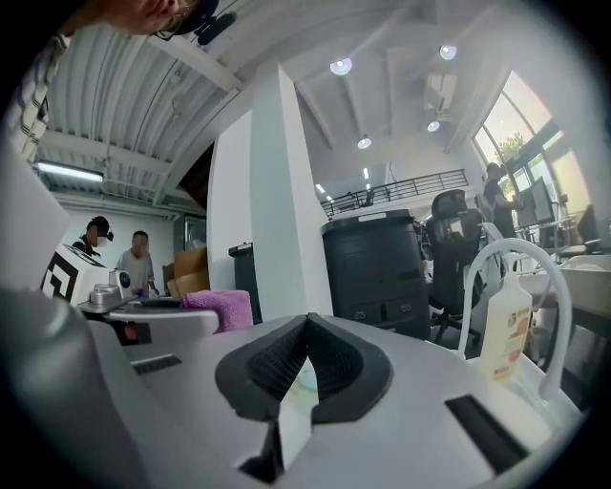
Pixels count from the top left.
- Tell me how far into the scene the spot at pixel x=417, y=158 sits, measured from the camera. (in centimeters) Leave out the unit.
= 442.5
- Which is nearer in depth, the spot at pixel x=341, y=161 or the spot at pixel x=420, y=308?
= spot at pixel x=420, y=308
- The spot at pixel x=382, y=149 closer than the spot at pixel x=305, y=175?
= No
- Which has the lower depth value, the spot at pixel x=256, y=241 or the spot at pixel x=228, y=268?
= spot at pixel x=256, y=241
